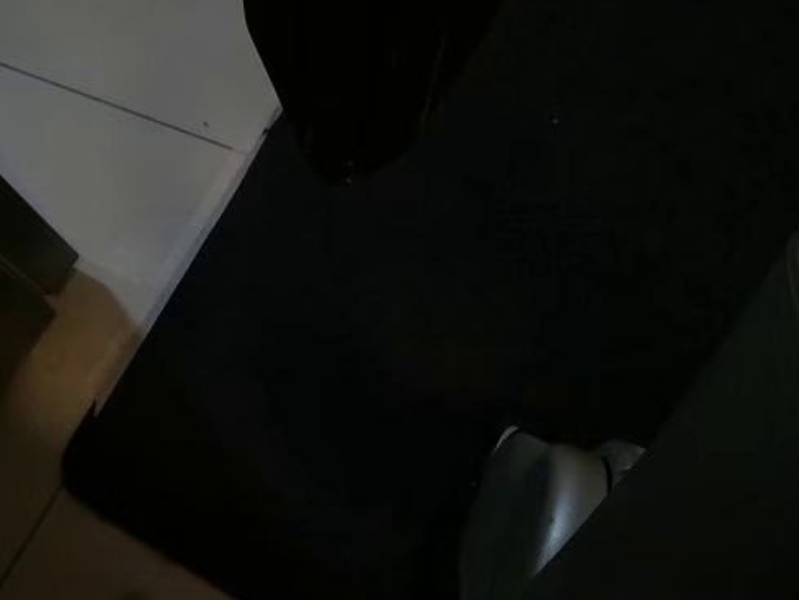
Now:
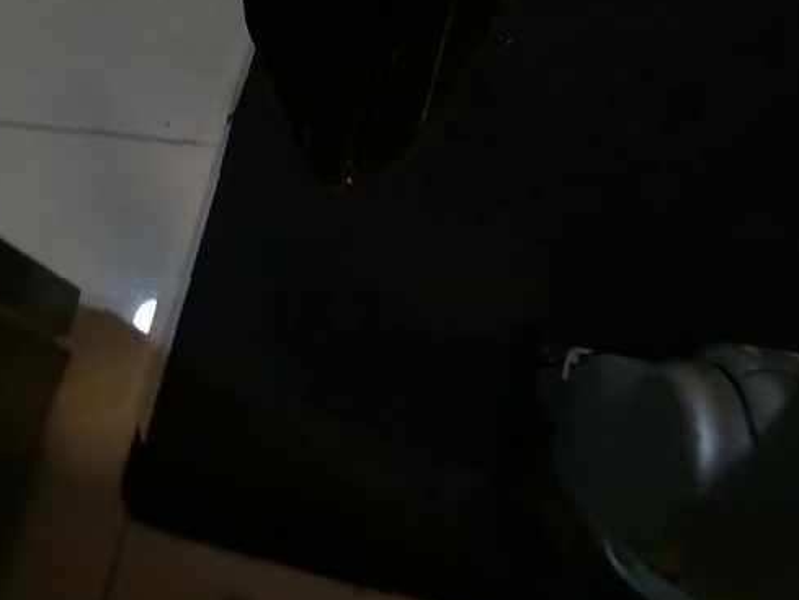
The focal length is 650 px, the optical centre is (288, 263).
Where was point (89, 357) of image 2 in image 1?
[71, 322]
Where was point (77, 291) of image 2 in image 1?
[74, 256]
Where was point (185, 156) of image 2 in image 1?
[215, 157]
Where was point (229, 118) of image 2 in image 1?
[265, 131]
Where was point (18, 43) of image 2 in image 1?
[94, 17]
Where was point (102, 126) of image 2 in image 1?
[147, 111]
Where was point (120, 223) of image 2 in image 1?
[136, 204]
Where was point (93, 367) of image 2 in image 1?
[72, 332]
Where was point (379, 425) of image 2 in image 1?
[325, 461]
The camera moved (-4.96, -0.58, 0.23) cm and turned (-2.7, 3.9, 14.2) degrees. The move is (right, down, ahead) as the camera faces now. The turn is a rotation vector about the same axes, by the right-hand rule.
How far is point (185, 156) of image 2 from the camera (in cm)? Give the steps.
Match in image 1: (215, 157)
Lens distortion: small
Corrected for the turn = (215, 157) rotated by (2.7, -3.9, -14.2) degrees = (141, 151)
Shift in x = 141 - 185 = -44 px
Pixels from centre = 141 - 288 = -147 px
Depth = (focal length × move right - pixels from centre × move ahead) / shift = (650 × (-4.96) - (-147) × 0.23) / (-44) = (-3224 - (-33.81)) / (-44) = -3190.19 / (-44) = 72.5 cm
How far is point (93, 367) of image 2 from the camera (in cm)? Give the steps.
Match in image 1: (72, 332)
Lens distortion: small
Corrected for the turn = (72, 332) rotated by (2.7, -3.9, -14.2) degrees = (44, 360)
Shift in x = 44 - 93 = -49 px
Pixels from centre = 44 - 288 = -244 px
Depth = (focal length × move right - pixels from centre × move ahead) / shift = (650 × (-4.96) - (-244) × 0.23) / (-49) = (-3224 - (-56.12)) / (-49) = -3167.88 / (-49) = 64.7 cm
